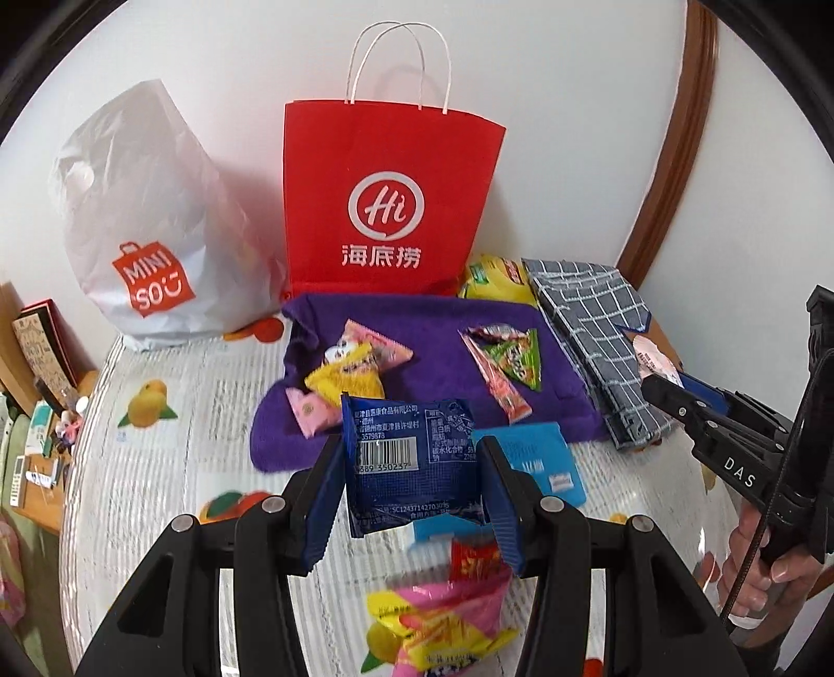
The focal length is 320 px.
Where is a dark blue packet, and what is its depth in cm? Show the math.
Position in the image: (412, 458)
Endpoints: (405, 402), (416, 519)
Size in pixels = √((416 - 405)² + (519 - 402)²) = 118 px
True size ≈ 4.2 cm
Distance = focal length · true size / size in pixels = 320 · 4.2 / 118 = 11.4 cm
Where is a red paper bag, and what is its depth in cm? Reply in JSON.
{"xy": [385, 209], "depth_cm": 32.2}
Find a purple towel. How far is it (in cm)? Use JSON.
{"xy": [417, 322], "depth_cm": 41.7}
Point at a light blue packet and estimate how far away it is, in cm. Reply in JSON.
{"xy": [542, 458], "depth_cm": 24.5}
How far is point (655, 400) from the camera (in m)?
0.155
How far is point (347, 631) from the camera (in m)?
0.176
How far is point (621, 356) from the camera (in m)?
0.423
